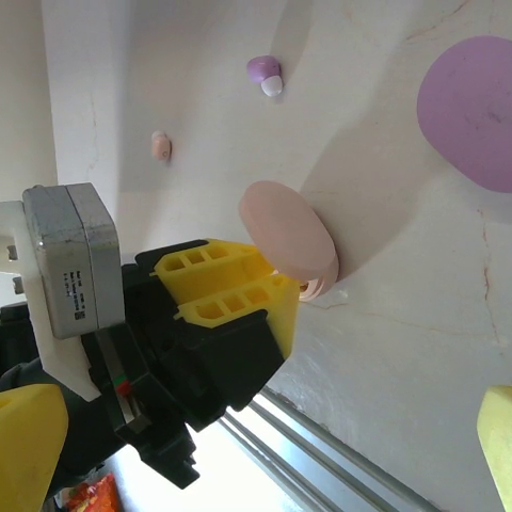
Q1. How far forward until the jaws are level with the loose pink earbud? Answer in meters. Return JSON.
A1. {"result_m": 0.294}

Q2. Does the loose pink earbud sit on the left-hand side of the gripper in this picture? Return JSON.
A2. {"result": true}

